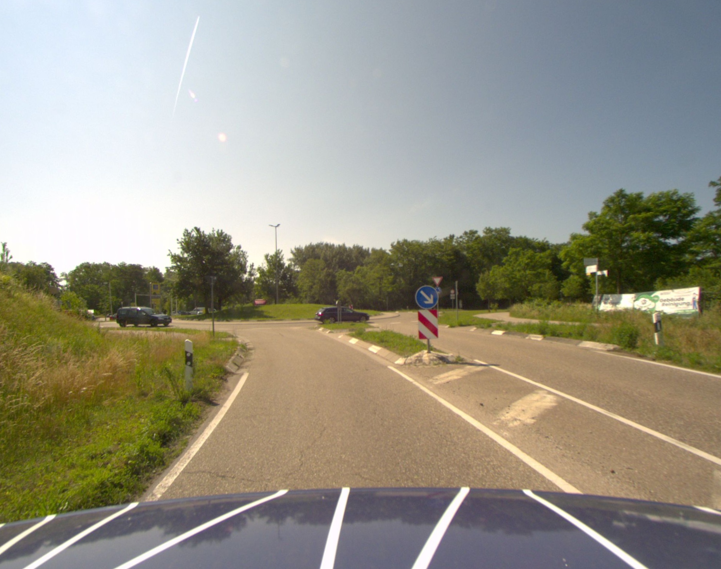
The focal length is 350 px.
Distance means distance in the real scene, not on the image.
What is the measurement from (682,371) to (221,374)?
32.2 ft

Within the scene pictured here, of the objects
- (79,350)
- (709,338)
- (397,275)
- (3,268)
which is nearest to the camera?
(79,350)

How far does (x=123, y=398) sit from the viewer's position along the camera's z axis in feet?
21.3

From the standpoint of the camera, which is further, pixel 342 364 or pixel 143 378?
pixel 342 364

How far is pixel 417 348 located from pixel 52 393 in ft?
28.5

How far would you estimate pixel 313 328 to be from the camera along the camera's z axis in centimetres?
2563

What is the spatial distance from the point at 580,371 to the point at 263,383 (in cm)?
710

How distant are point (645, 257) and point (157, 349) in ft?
97.6

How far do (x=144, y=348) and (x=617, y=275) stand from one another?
29.0m

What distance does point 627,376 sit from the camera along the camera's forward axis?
7.24 meters

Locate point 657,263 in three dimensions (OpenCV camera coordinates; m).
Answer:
(19.02, -1.30, 23.77)

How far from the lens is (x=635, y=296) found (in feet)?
78.3

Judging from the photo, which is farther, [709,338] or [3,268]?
[3,268]

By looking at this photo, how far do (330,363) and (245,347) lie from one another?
228 inches

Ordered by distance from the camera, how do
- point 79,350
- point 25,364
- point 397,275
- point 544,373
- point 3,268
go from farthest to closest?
point 397,275 > point 3,268 > point 79,350 > point 544,373 > point 25,364

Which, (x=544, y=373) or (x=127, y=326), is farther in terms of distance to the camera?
(x=127, y=326)

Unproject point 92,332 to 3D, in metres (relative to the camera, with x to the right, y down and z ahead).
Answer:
(-10.54, 1.88, 13.23)

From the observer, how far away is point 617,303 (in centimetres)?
2396

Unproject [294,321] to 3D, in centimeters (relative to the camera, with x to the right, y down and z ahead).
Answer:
(-617, 341, 3196)

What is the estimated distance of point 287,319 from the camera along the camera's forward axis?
32439mm

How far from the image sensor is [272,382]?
306 inches

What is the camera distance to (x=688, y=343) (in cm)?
1052

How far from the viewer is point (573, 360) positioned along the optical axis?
9.16m
